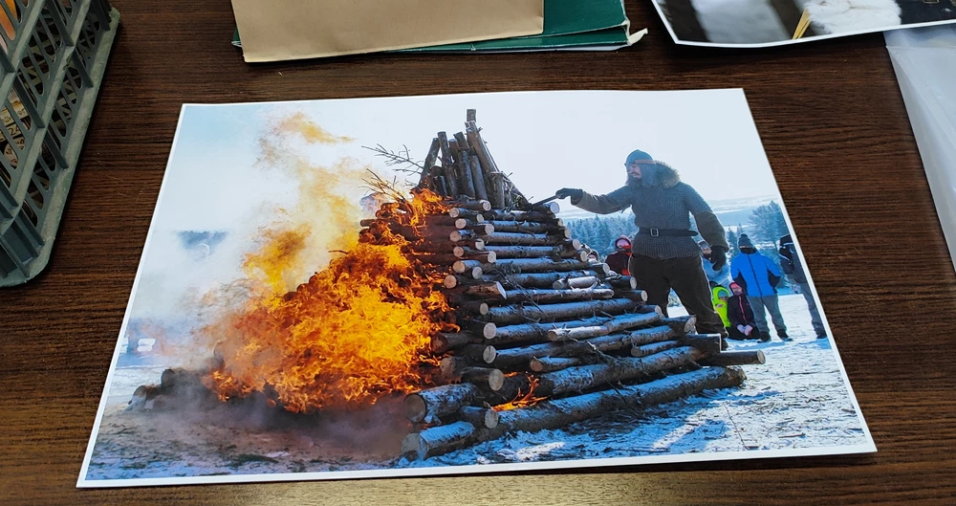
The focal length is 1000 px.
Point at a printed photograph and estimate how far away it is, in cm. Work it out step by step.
Pixel: (467, 297)
Endpoints: (129, 308), (812, 279)
Size in the image = sqrt((812 - 129)^2 + (308 - 279)^2) = 684 px
Real size: about 41.0 cm
Depth = focal length * real size / size in the image = 1000 * 41.0 / 684 = 59.9 cm
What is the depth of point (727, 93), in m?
0.70
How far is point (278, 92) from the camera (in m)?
0.70
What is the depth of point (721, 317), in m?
0.60
